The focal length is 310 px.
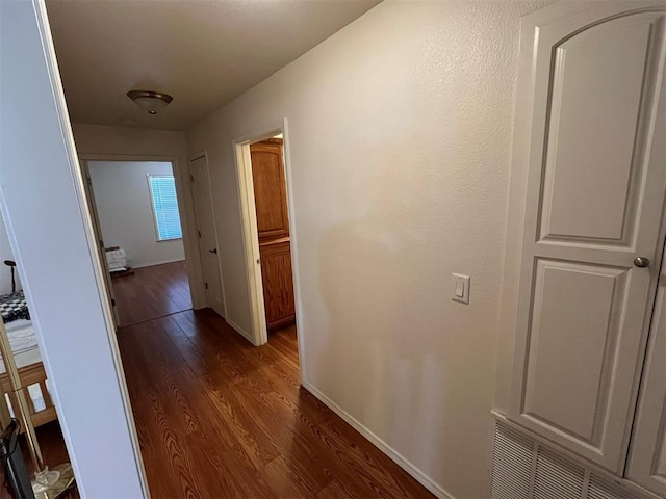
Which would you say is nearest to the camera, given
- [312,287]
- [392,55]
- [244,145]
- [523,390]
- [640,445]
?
[640,445]

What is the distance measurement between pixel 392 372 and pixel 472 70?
142 centimetres

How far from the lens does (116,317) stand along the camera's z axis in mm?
3619

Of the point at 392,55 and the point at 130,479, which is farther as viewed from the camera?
the point at 392,55

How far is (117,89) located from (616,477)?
3234 millimetres

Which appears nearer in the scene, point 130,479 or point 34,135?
point 34,135

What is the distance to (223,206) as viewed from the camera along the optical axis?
10.3 ft

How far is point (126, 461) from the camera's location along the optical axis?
2.38 feet

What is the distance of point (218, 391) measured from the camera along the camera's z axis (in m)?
2.40

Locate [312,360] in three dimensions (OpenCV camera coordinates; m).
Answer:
(-0.15, 0.83, 2.30)

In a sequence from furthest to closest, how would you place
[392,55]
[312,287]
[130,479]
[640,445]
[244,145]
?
[244,145]
[312,287]
[392,55]
[640,445]
[130,479]

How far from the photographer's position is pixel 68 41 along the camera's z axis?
4.82 feet

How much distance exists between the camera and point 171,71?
1.90 meters

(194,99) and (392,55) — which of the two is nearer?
(392,55)

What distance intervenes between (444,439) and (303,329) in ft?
3.94

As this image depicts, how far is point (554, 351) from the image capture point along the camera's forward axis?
1.00 m

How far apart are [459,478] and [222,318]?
307 centimetres

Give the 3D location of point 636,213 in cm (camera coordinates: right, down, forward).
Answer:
(80, -9, 81)

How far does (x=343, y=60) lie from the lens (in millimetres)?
1569

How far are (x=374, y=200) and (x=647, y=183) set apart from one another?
38.5 inches

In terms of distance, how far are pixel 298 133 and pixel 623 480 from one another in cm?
208

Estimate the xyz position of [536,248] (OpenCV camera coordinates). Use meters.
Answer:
(0.66, 0.00, 1.00)

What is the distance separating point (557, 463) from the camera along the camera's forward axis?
1054 millimetres
